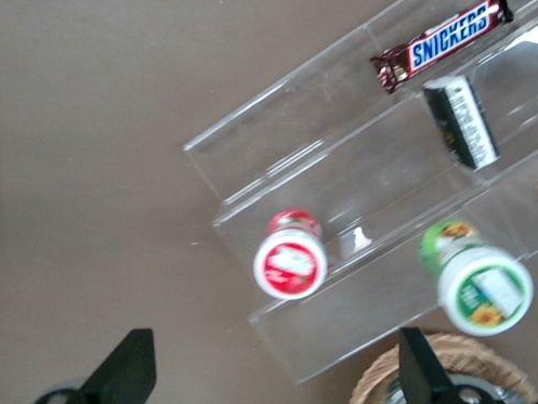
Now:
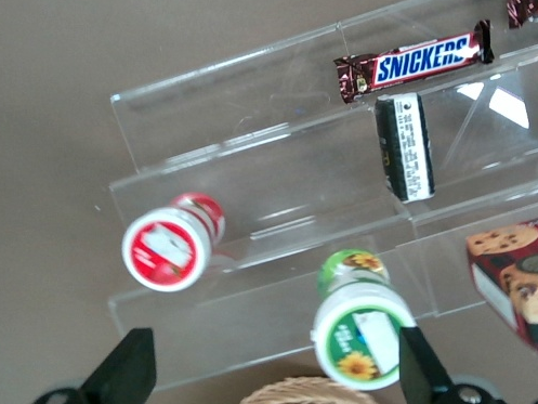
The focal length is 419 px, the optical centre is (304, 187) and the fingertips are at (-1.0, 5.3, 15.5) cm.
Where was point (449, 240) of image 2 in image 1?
[519, 191]
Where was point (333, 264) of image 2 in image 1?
[433, 240]
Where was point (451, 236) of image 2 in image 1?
[520, 187]
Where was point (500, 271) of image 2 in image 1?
out of view
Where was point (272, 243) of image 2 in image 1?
[368, 236]
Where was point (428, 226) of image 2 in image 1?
[499, 185]
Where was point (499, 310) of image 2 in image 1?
out of view
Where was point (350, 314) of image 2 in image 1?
[470, 277]
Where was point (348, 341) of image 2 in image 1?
[473, 299]
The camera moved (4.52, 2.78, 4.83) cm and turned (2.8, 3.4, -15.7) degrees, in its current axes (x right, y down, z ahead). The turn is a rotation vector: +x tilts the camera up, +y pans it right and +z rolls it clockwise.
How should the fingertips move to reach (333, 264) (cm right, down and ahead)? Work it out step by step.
Same point in image 1: (433, 240)
Lens distortion: small
Corrected for the turn = (433, 240) rotated by (-2.8, -3.4, 15.7) degrees = (386, 289)
Shift in x = 386 - 333 = 53 px
Pixels from centre = 386 - 304 = 82 px
Depth = (focal length * move right - pixels from centre * move ahead) / shift = (419 * 4.52 - 82 * 4.83) / 53 = (1893.88 - 396.06) / 53 = 1497.82 / 53 = 28.3 cm
Right of the camera = (x - centre x) * depth / focal length = (333 - 304) * 28.3 / 419 = 2.0 cm
Down from the camera = (y - centre y) * depth / focal length = (264 - 187) * 28.3 / 419 = 5.2 cm
From the fingertips = (right, down, depth) - fingertips = (2.0, 5.2, 28.3) - (-1.0, 5.3, 15.5) = (3.0, -0.1, 12.8) cm
Would closing now pinch that exact spot? no
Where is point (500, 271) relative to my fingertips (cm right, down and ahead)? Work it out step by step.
Same point in image 1: out of view, so can't triangulate
Depth ≈ 24.1 cm
Right of the camera = (x - centre x) * depth / focal length = (500 - 304) * 24.1 / 419 = 11.3 cm
Down from the camera = (y - centre y) * depth / focal length = (271 - 187) * 24.1 / 419 = 4.8 cm
From the fingertips = (right, down, depth) - fingertips = (11.3, 4.8, 24.1) - (-1.0, 5.3, 15.5) = (12.3, -0.5, 8.6) cm
Would closing now pinch that exact spot? no
